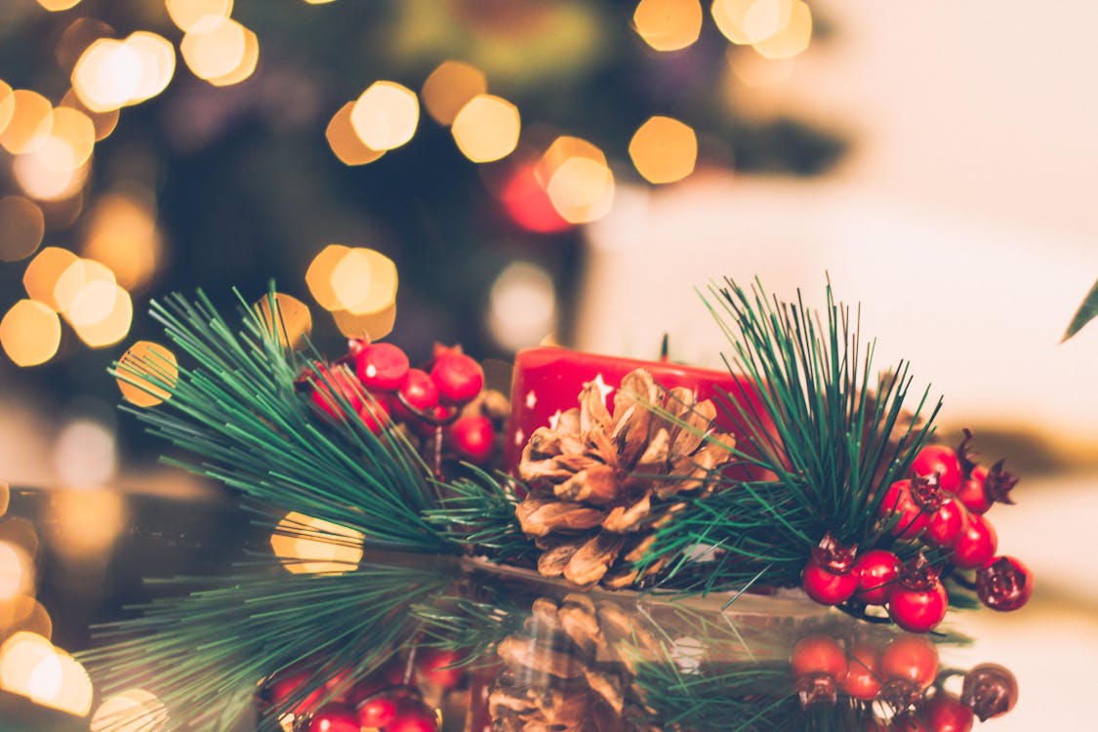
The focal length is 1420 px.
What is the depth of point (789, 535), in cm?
37.8
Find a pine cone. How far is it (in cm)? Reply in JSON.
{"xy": [616, 478], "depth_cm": 36.8}
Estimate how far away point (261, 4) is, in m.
0.60
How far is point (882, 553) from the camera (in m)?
0.38
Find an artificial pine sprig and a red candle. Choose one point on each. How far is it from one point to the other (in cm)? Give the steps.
Artificial pine sprig: pixel (798, 444), depth ~ 37.7 cm
Red candle: pixel (574, 370), depth ~ 40.6 cm
Offset in the image plane ~ 6.2 cm
Depth offset = 40.6 - 37.7 = 2.9 cm
Distance = sqrt(offset in the image plane**2 + depth offset**2) = sqrt(6.2**2 + 2.9**2) = 6.8 cm
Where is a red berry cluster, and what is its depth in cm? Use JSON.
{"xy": [931, 531], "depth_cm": 37.9}
